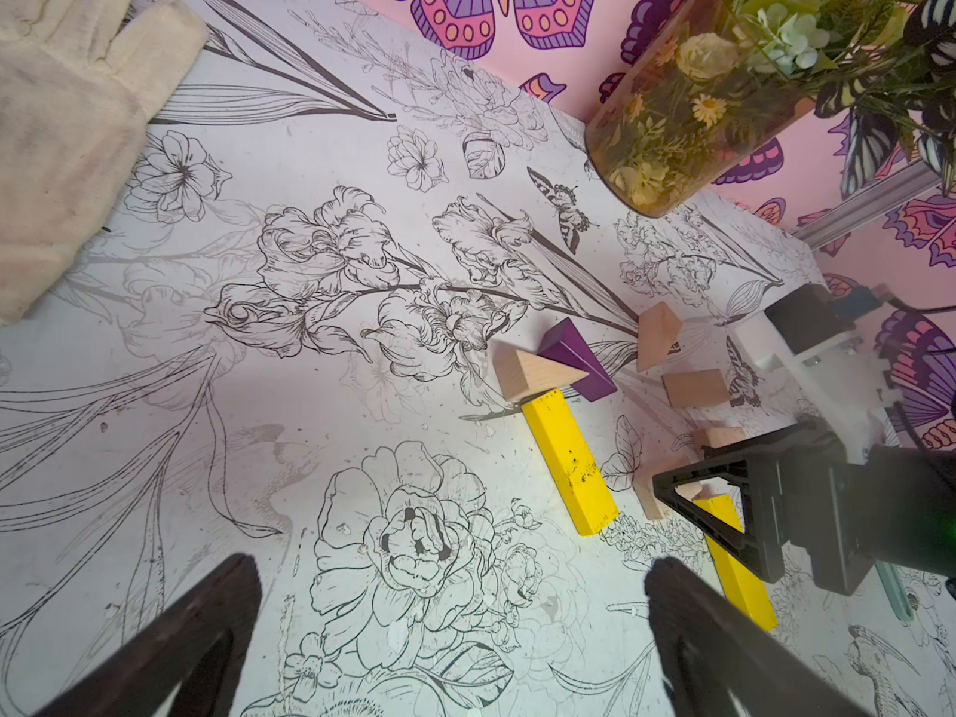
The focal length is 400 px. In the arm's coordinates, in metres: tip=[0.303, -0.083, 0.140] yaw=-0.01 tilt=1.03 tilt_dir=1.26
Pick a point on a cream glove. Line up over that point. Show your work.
Cream glove: at (34, 95)
Going straight down, the gripper lands at: (336, 580)
Offset right in the image ≈ -0.189 m
Offset up in the image ≈ 0.210 m
Image right, in the arm's axes = (cos(yaw), sin(yaw)) = (cos(-0.01), sin(-0.01)) = (1.000, -0.010)
Image up, in the arm's axes = (-sin(yaw), cos(yaw)) = (0.010, 1.000)
Move = offset right × image right + offset up × image up = -0.189 × (1.000, -0.010) + 0.210 × (0.010, 1.000) = (-0.187, 0.212) m
New position = tip + move = (0.303, -0.083) + (-0.187, 0.212) = (0.116, 0.129) m
Length of the move = √((-0.187)² + 0.212²) = 0.283 m
Lined up before the move (within 0.02 m)? 0.283 ≥ 0.02, so no
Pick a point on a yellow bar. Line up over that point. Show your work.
Yellow bar: at (584, 491)
Going straight down, the gripper lands at: (336, 580)
Offset right in the image ≈ 0.156 m
Offset up in the image ≈ 0.050 m
Image right, in the arm's axes = (cos(yaw), sin(yaw)) = (cos(-0.01), sin(-0.01)) = (1.000, -0.010)
Image up, in the arm's axes = (-sin(yaw), cos(yaw)) = (0.010, 1.000)
Move = offset right × image right + offset up × image up = 0.156 × (1.000, -0.010) + 0.050 × (0.010, 1.000) = (0.157, 0.048) m
New position = tip + move = (0.303, -0.083) + (0.157, 0.048) = (0.460, -0.035) m
Length of the move = √(0.157² + 0.048²) = 0.164 m
Lined up before the move (within 0.02 m)? 0.164 ≥ 0.02, so no
